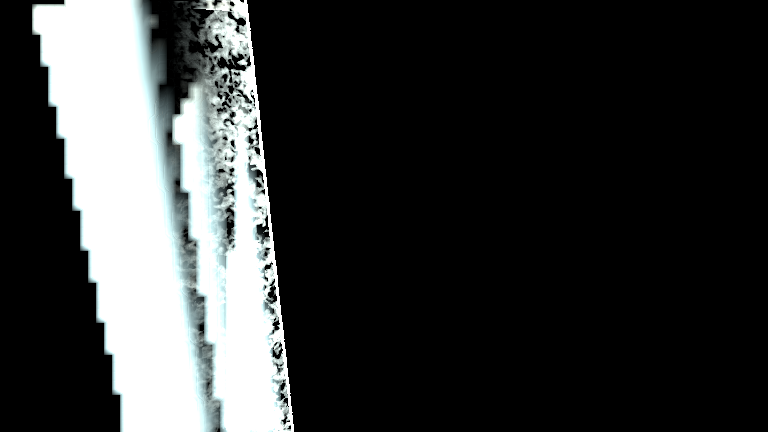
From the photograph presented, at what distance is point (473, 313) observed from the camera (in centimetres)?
174.8

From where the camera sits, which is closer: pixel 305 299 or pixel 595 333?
pixel 305 299

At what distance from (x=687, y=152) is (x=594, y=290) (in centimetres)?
90.1

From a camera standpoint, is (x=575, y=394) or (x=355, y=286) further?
(x=575, y=394)

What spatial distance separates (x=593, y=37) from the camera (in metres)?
1.71

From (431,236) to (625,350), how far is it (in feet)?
4.92

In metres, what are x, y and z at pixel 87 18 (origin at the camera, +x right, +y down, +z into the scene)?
(-0.837, -0.558, 1.118)

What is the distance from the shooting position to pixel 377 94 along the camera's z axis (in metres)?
1.39

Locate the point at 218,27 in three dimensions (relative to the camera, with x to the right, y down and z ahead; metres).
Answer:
(-0.521, -0.593, 1.247)

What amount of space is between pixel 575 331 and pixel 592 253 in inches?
16.37

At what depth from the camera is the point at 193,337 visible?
139.9cm

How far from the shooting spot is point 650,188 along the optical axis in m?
2.05

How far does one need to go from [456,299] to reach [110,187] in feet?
4.34

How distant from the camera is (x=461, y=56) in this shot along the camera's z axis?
1.48 metres

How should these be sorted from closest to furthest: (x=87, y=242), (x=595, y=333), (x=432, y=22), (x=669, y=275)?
1. (x=87, y=242)
2. (x=432, y=22)
3. (x=595, y=333)
4. (x=669, y=275)

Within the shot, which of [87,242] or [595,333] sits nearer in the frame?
[87,242]

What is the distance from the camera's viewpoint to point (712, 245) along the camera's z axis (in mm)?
2370

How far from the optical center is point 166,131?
1246mm

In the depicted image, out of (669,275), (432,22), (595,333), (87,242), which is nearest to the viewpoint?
(87,242)

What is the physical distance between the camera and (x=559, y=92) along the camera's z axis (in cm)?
169.7

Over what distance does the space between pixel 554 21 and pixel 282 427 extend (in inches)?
78.22

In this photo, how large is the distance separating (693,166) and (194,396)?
8.673 ft

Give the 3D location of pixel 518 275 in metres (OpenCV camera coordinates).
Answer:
(0.614, 0.272, 1.809)
